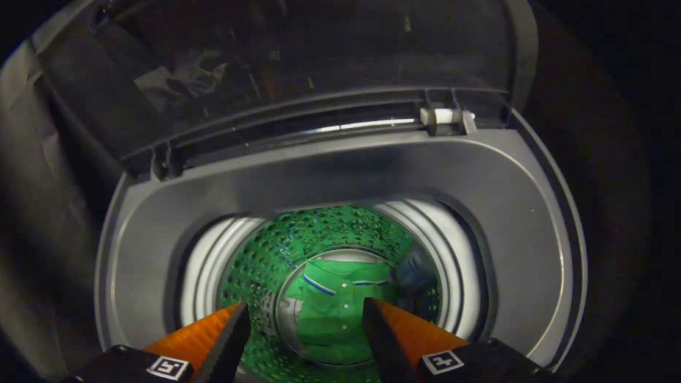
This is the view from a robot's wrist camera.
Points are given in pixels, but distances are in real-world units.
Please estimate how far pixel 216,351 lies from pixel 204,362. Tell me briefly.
I get 0.011m.
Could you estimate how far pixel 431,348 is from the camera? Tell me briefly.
Somewhere near 0.083m.
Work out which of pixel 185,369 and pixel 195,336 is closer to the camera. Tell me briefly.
Pixel 185,369 is closer to the camera.
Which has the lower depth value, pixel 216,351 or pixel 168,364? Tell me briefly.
Going with pixel 168,364.
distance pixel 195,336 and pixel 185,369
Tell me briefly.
Close to 0.039m.
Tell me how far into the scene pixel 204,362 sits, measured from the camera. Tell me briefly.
0.064m.
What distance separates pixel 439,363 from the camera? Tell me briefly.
It's about 0.064m away.
